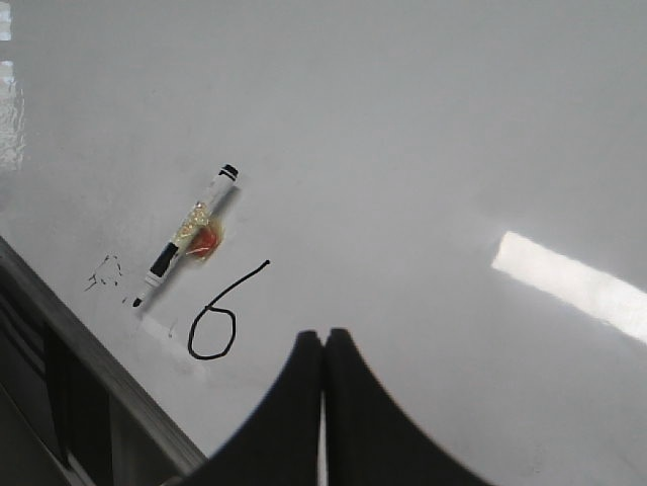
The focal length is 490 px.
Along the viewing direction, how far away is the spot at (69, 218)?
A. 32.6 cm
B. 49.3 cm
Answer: B. 49.3 cm
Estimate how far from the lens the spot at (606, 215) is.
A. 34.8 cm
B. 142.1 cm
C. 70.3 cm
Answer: A. 34.8 cm
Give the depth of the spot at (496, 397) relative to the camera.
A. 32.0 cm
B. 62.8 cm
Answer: A. 32.0 cm
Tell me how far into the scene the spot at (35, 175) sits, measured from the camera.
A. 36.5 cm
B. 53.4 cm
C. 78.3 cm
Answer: B. 53.4 cm
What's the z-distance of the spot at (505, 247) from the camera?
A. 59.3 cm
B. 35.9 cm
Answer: B. 35.9 cm
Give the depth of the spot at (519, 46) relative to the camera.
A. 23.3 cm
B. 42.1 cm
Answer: B. 42.1 cm
